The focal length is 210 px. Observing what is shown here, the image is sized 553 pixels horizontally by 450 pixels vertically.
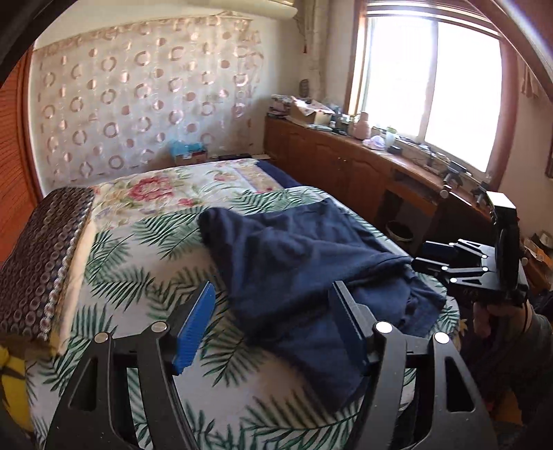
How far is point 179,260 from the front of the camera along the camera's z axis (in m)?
0.300

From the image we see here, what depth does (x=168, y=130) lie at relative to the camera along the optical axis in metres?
1.641

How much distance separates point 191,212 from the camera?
0.405 m

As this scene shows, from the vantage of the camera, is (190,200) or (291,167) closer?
(190,200)

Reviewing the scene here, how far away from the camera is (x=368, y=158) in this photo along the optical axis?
1.268 m

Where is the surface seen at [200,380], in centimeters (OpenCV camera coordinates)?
(-7.1, 14.9, 17.1)

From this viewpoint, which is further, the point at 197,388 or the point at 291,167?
the point at 291,167

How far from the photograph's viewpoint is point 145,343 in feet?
0.201

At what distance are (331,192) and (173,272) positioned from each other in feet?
4.995

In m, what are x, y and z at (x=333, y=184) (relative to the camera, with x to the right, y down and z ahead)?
(0.482, -0.374, 1.589)

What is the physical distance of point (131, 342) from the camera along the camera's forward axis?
0.064 meters

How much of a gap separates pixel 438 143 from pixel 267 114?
5.514 feet

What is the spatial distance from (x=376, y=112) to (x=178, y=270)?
1985 mm

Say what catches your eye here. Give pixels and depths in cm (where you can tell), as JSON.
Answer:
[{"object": "patterned cushion", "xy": [41, 260]}, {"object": "navy garment", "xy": [294, 253], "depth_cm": 29.2}]

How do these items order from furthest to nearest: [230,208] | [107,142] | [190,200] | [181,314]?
[107,142] > [190,200] > [230,208] > [181,314]

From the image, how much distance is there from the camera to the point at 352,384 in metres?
0.160

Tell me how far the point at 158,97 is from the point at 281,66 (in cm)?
128.8

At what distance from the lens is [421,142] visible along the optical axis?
1.274m
